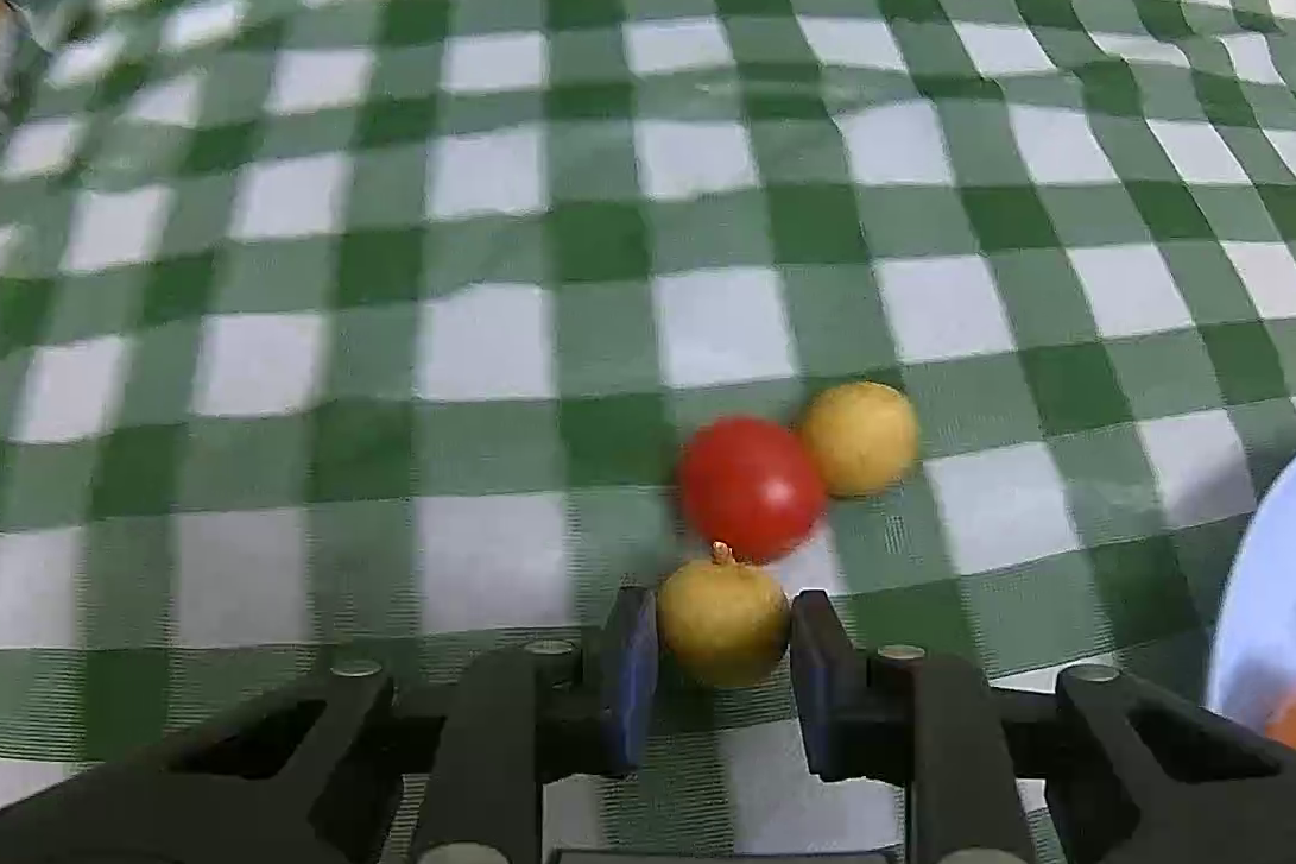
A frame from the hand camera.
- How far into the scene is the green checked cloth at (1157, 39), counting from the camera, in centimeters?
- 32.2 centimeters
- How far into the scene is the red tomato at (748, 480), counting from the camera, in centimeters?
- 19.2 centimeters
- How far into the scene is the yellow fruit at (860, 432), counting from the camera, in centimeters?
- 20.4 centimeters
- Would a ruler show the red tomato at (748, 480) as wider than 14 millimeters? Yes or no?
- yes
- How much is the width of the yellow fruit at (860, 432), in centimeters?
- 2.7 centimeters
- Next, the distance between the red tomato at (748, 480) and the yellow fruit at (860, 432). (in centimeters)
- 3.1 centimeters
